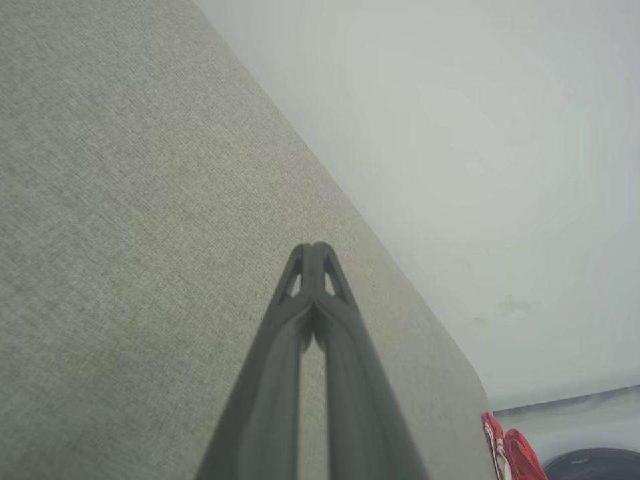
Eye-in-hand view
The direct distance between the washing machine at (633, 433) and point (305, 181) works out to 123.2 centimeters.
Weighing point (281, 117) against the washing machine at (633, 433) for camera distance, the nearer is point (281, 117).
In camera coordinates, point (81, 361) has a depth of 13.9 centimeters.
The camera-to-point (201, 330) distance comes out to 18.5 centimeters.
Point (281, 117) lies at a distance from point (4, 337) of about 31.7 centimeters.
